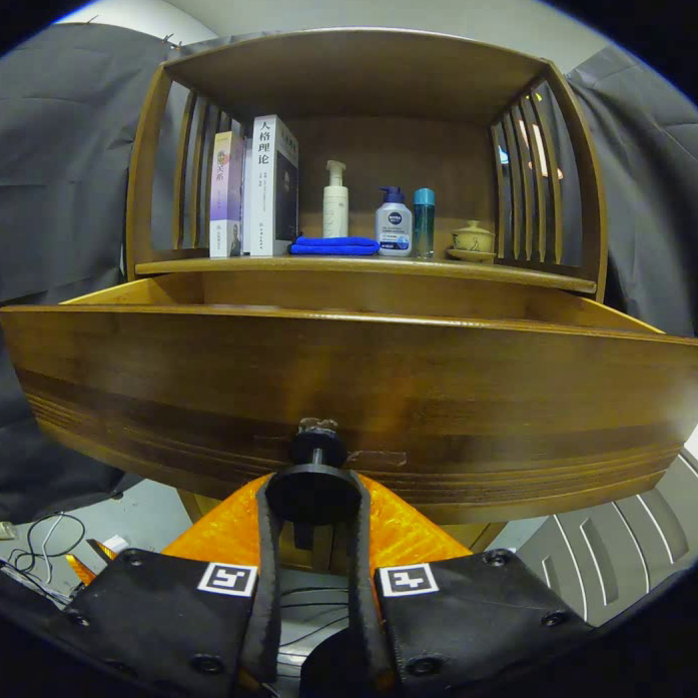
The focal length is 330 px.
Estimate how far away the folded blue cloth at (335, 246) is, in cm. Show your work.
Real span ≈ 13.4 cm
Opposite edges: (290, 246), (379, 246)
Apparent span = 379 - 290 = 89 px
Distance from the camera = focal length · real span / apparent span = 330 · 13.4 / 89 = 49.7 cm
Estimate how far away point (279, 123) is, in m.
0.395
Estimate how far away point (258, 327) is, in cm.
14.4
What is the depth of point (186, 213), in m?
0.453
